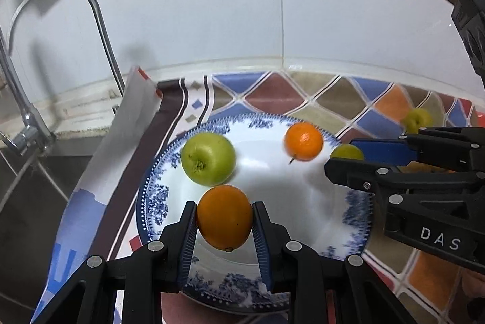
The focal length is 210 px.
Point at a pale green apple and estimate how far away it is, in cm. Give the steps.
Position in the image: (208, 155)
Endpoints: (181, 159), (235, 159)
Size in the image = 235 − 181 = 54 px
Actual size ≈ 4.8 cm
Distance = focal length × actual size ÷ size in the image = 210 × 4.8 ÷ 54 = 18.7 cm
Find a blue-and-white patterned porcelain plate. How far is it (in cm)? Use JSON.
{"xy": [325, 215], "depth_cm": 15.6}
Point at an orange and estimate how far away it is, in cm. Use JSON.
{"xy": [223, 210], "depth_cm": 10.0}
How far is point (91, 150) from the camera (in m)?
0.300
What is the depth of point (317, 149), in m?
0.191
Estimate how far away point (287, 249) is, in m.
0.074
